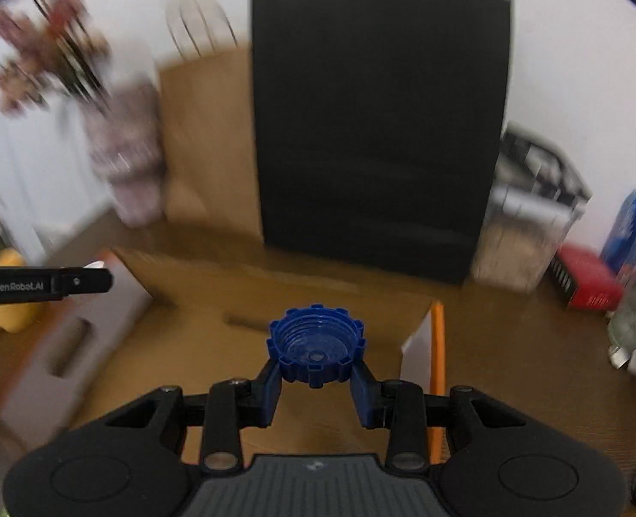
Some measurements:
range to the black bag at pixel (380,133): 28.7 cm
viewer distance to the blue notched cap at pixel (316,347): 15.1 cm
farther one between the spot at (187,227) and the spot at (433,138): the spot at (187,227)
